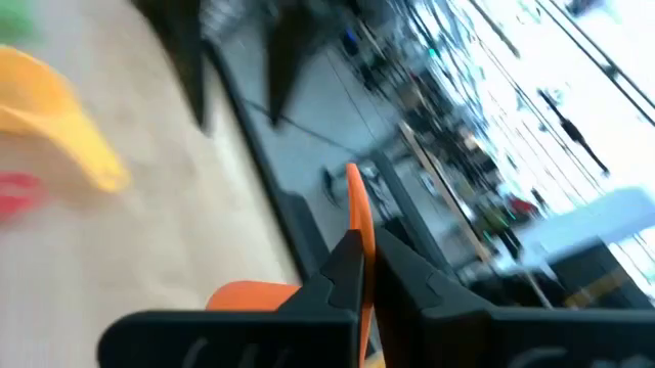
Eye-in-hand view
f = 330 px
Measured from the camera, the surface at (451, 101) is 3.36 metres away.
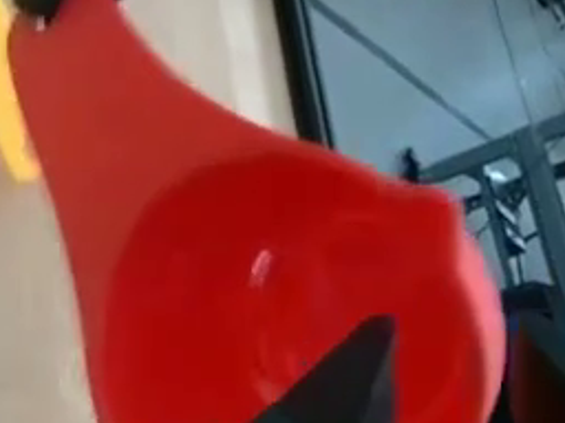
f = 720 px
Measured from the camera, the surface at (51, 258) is 0.31 metres away.
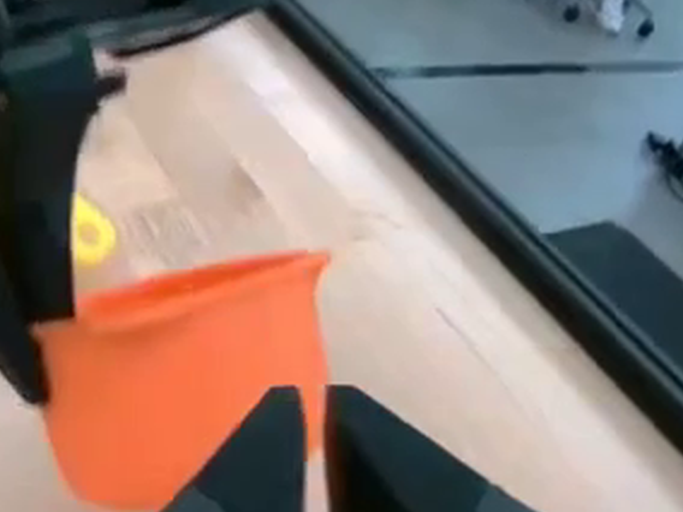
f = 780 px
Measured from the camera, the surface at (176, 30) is 0.20 metres away.
